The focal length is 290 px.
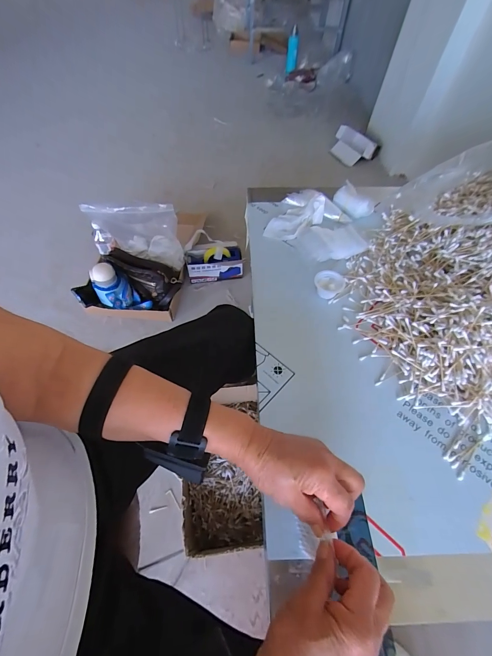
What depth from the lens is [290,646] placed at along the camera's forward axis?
0.709ft

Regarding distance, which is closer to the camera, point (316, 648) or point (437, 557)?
point (316, 648)

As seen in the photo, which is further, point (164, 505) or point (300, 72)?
point (300, 72)

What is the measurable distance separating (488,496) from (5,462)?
51.0 cm

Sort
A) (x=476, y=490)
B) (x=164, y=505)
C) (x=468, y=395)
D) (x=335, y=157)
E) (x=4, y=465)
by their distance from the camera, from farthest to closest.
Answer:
(x=335, y=157) → (x=164, y=505) → (x=468, y=395) → (x=476, y=490) → (x=4, y=465)

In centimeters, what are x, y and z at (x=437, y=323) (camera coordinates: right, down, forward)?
(29.9, -0.6, 45.6)

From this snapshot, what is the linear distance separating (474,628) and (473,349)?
68.6cm

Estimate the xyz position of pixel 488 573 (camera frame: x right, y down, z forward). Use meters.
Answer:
(0.275, 0.278, 0.331)

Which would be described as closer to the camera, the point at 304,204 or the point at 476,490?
the point at 476,490

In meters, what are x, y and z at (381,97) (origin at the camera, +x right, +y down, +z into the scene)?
(0.781, -1.330, 1.687)

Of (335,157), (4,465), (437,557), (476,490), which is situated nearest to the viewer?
(4,465)

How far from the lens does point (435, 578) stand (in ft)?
1.076

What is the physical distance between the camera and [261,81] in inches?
88.04

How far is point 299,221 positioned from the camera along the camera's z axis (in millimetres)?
626

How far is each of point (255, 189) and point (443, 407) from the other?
617 millimetres

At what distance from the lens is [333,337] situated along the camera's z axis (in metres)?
0.500

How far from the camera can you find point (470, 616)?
314 mm

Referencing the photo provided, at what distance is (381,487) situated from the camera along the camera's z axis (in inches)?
14.84

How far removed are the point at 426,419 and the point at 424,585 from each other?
193mm

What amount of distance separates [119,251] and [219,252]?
1.145 ft

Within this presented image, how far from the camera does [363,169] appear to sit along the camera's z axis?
63.16 inches

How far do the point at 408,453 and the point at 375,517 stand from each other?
96 millimetres

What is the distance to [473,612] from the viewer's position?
31.5 centimetres
